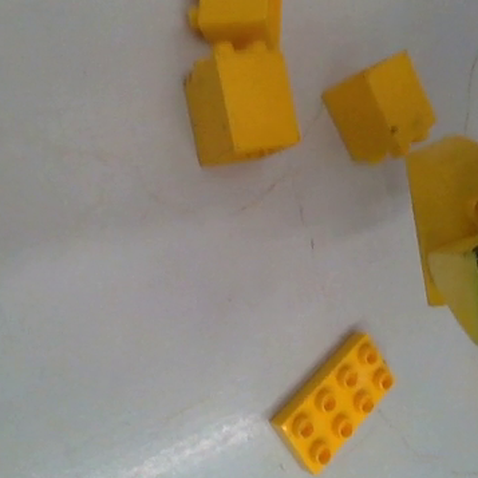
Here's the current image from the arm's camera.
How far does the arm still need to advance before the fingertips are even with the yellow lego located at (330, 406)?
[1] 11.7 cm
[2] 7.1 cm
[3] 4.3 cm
1
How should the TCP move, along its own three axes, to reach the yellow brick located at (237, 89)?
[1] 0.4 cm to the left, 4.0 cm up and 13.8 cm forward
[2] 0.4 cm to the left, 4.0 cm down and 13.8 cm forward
1
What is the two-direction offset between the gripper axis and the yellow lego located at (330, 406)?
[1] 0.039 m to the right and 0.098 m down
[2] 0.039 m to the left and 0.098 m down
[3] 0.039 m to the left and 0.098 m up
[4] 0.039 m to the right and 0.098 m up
1
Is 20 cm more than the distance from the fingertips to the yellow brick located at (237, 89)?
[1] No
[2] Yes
2
